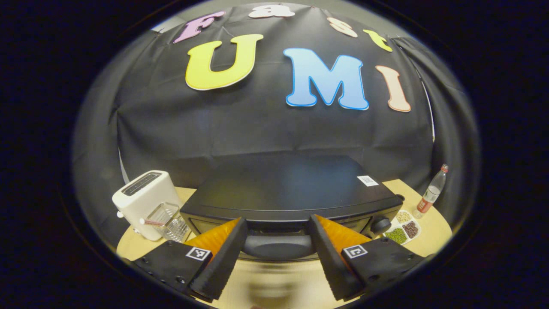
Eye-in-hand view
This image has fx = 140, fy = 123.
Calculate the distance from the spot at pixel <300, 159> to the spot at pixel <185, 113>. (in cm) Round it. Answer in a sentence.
The spot at pixel <185, 113> lies at a distance from the spot at pixel <300, 159> of about 45 centimetres.
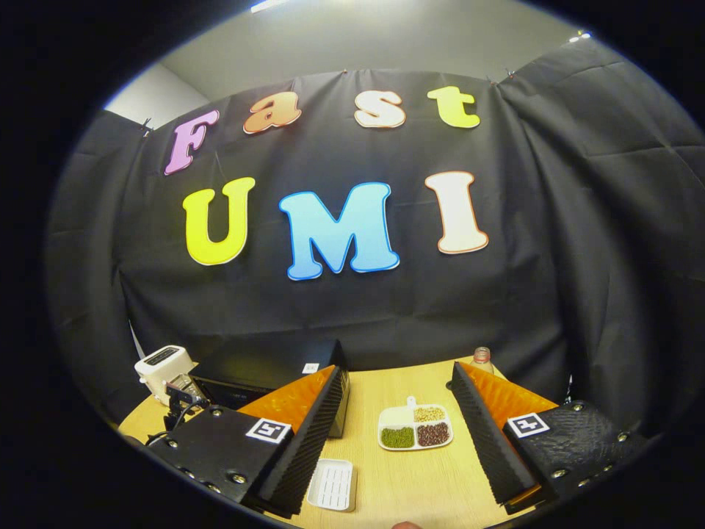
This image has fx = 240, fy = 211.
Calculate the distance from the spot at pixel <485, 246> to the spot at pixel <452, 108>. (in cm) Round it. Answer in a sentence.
The spot at pixel <452, 108> lies at a distance from the spot at pixel <485, 246> of about 62 centimetres.
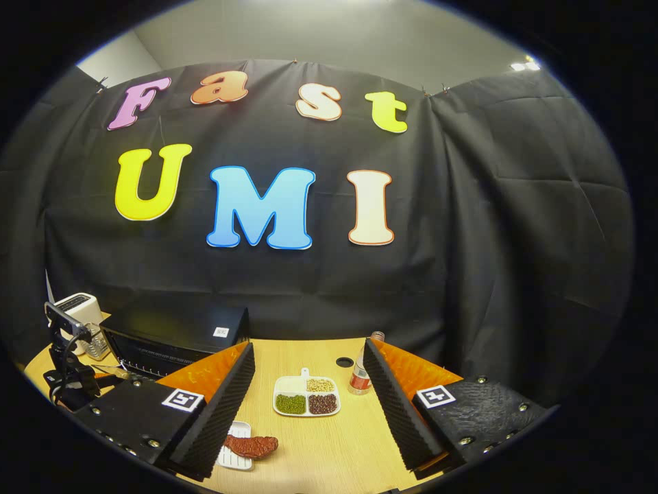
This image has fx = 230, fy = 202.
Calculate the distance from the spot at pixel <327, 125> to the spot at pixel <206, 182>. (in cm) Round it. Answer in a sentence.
The spot at pixel <206, 182> lies at a distance from the spot at pixel <327, 125> of about 47 centimetres.
